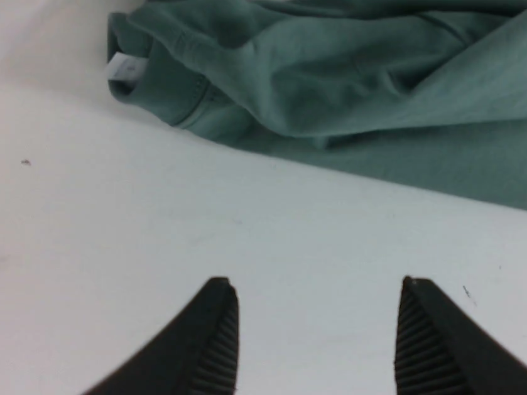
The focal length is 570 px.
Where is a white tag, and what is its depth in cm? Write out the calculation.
Pixel: (126, 66)
Opposite edges: (107, 64), (143, 73)
Size in the image = √((143 - 107)² + (73 - 64)²) = 37 px
Real size ≈ 1.5 cm
Depth = focal length · real size / size in the image = 570 · 1.5 / 37 = 23.1 cm
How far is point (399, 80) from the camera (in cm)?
24.9
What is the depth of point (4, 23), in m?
0.227
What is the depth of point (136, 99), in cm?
23.1
